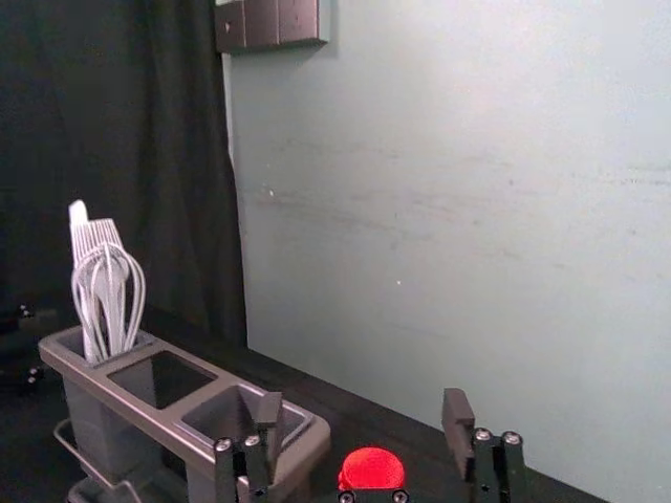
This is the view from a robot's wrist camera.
Please report how much more distance separates the camera from point <169, 55> than from point <572, 327>.
Options: 5 inches | 15 inches | 7 inches | 10 inches
-> 7 inches
Give me the direct distance from point <322, 425> to point <169, 55>.
Options: 115 inches | 33 inches | 62 inches
-> 33 inches
Please compare point <322, 425> and point <486, 362> and say which is nearer to the camera.
Options: point <322, 425> | point <486, 362>
-> point <322, 425>
